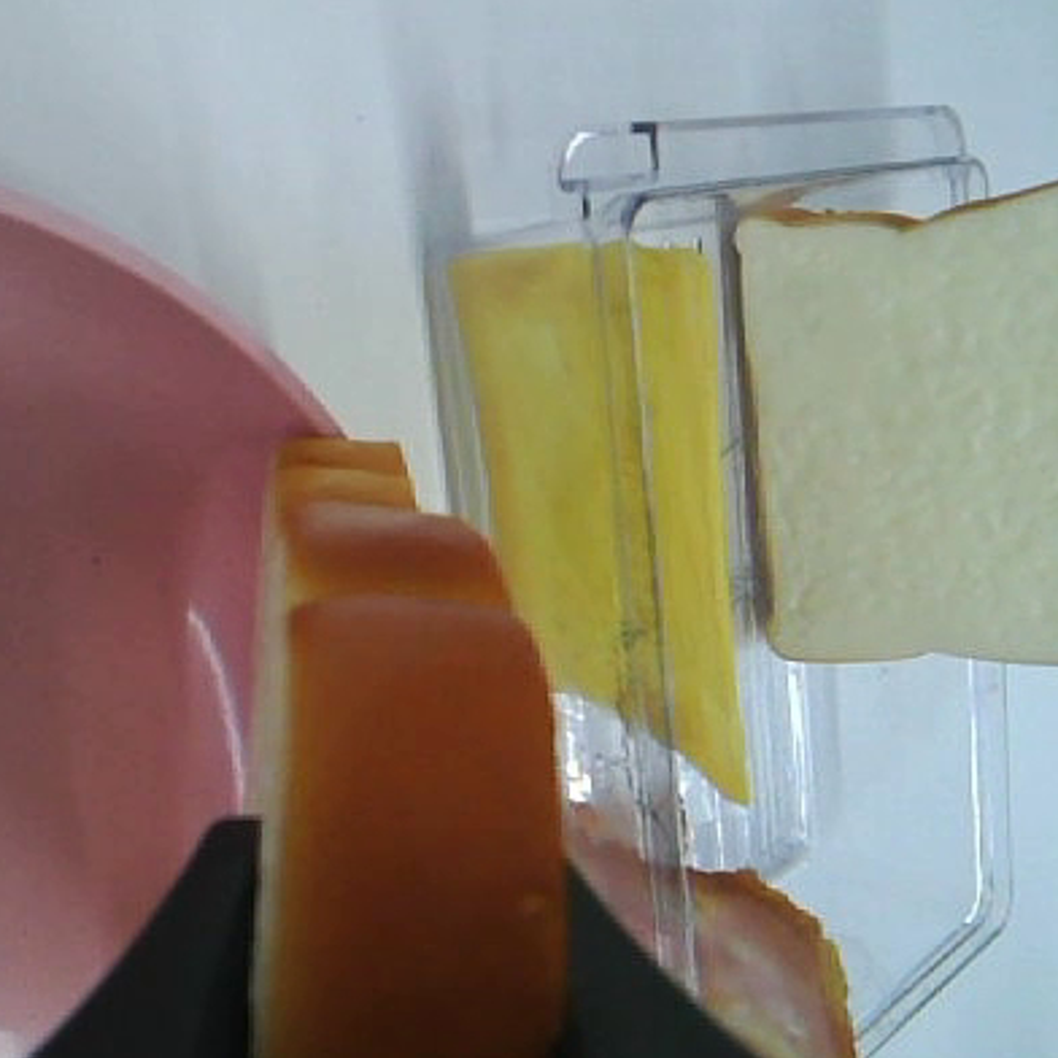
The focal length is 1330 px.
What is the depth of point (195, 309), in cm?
18.4
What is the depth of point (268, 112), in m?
0.228
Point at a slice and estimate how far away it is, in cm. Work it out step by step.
Position in the image: (994, 384)
Edges: (986, 203), (986, 657)
Size in pixels = 657 - 203 = 454 px
Real size ~ 9.9 cm
Distance from the camera = focal length * real size / size in pixels = 1330 * 9.9 / 454 = 29.0 cm
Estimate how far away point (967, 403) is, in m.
0.290
